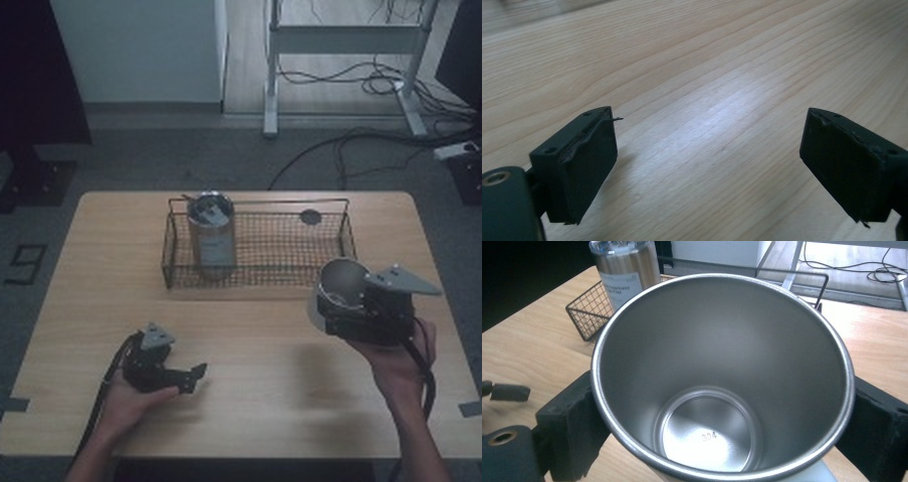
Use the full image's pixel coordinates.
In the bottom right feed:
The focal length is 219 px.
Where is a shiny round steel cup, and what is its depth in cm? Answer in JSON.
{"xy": [723, 376], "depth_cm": 12.3}
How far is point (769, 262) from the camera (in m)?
1.92
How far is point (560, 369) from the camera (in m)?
0.37
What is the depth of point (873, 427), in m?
0.07
